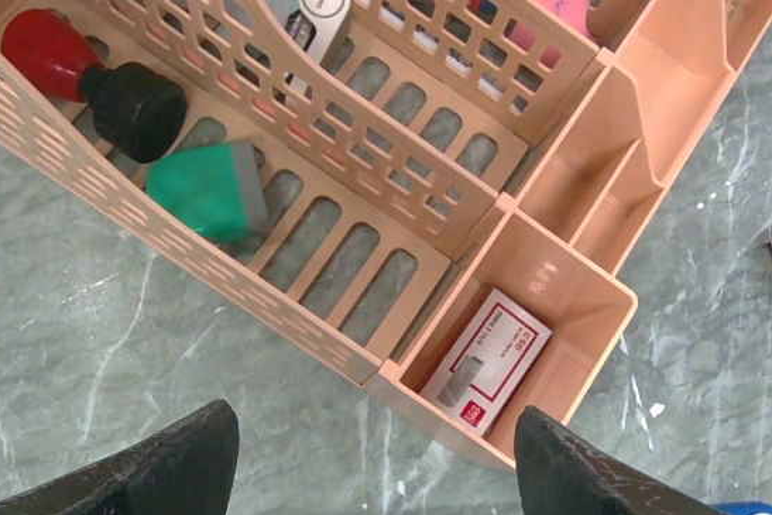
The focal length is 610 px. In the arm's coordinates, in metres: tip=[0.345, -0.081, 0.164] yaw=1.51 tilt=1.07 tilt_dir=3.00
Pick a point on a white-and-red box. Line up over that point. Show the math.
White-and-red box: pixel (473, 381)
Going straight down, the gripper lands at: (339, 430)
Gap right in the picture ≈ 0.064 m
Gap up in the picture ≈ 0.025 m
Picture right, in the arm's axes = (cos(yaw), sin(yaw)) = (cos(1.51), sin(1.51)) = (0.061, 0.998)
Picture up, in the arm's axes = (-sin(yaw), cos(yaw)) = (-0.998, 0.061)
Move = gap right × picture right + gap up × picture up = 0.064 × (0.061, 0.998) + 0.025 × (-0.998, 0.061) = (-0.021, 0.065) m
New position = tip + move = (0.345, -0.081) + (-0.021, 0.065) = (0.324, -0.016) m
Length of the move = √((-0.021)² + 0.065²) = 0.068 m
Lined up before moving (within 0.02 m)? 0.068 ≥ 0.02, so no
